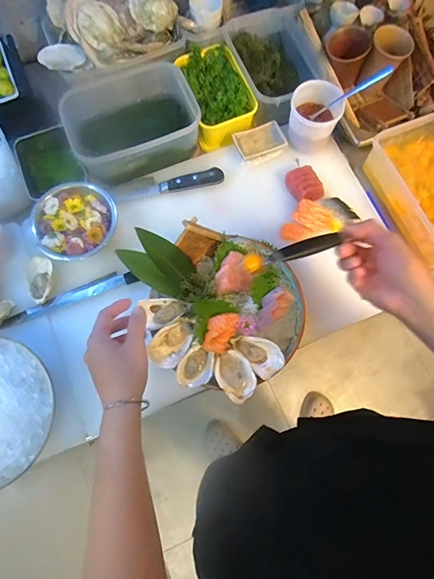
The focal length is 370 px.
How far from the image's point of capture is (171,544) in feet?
4.151

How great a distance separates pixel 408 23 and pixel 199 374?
2.345 ft

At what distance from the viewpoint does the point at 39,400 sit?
21.45 inches

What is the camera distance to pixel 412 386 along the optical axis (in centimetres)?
138.9

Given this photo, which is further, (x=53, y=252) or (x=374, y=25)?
(x=374, y=25)

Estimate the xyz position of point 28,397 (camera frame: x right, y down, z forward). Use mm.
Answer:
(-275, 158, 542)

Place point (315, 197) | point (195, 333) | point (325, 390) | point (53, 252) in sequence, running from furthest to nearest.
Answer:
point (325, 390), point (315, 197), point (53, 252), point (195, 333)

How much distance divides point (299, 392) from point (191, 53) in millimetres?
1185

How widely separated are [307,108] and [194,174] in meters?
0.237

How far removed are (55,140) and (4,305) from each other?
0.340 meters

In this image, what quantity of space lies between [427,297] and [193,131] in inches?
18.62

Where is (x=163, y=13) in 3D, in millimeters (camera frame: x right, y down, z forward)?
(-100, -515, 690)

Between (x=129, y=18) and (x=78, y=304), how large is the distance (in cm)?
53.1

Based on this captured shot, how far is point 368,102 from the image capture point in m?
0.704

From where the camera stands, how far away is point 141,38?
2.286ft

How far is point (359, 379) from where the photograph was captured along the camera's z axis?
1.500m

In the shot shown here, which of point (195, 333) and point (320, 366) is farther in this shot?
point (320, 366)

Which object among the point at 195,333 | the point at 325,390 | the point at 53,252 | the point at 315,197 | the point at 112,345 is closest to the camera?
the point at 112,345

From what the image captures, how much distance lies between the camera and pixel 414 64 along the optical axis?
2.167 feet

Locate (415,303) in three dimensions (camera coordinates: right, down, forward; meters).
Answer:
(0.223, 0.015, 0.415)

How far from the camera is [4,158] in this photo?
642 mm

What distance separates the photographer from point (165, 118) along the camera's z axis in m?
0.721

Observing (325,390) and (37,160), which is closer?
(37,160)
